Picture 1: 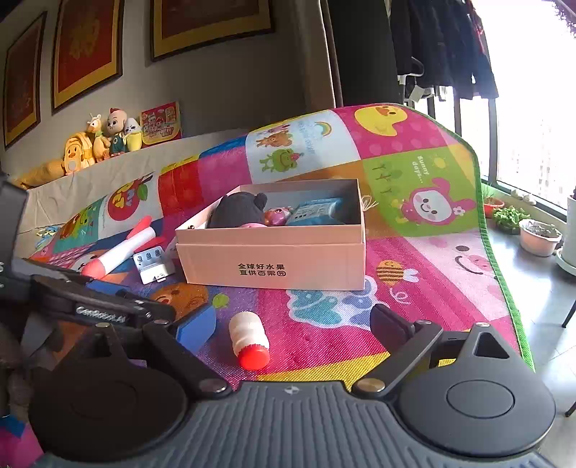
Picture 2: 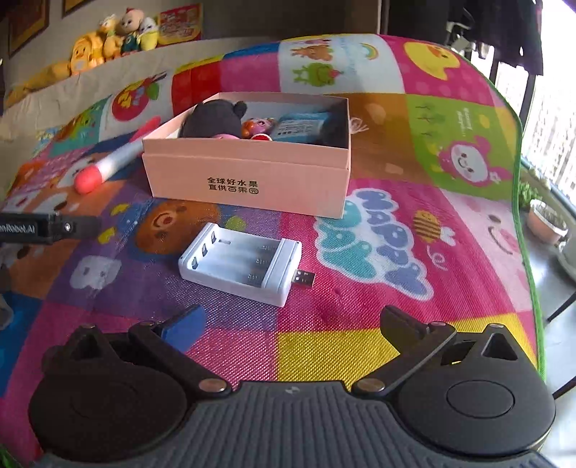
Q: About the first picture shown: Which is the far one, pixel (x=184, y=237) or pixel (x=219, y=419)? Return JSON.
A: {"value": "pixel (x=184, y=237)"}
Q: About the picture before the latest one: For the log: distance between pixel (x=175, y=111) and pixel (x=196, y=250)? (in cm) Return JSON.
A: {"value_cm": 125.3}
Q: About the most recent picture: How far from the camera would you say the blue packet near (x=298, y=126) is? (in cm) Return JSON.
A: {"value_cm": 29.8}
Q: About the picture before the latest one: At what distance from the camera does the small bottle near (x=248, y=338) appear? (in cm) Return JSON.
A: {"value_cm": 17.2}
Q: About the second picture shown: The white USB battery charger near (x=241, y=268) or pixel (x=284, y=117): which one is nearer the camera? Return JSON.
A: {"value": "white USB battery charger near (x=241, y=268)"}
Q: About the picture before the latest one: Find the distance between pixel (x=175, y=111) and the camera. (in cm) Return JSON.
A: {"value_cm": 119.0}
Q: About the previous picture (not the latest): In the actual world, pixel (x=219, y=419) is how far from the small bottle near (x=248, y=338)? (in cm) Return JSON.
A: {"value_cm": 13.3}
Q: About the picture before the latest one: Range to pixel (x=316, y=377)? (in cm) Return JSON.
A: {"value_cm": 16.6}
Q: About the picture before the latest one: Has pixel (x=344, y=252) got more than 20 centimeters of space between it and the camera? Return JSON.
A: {"value": true}
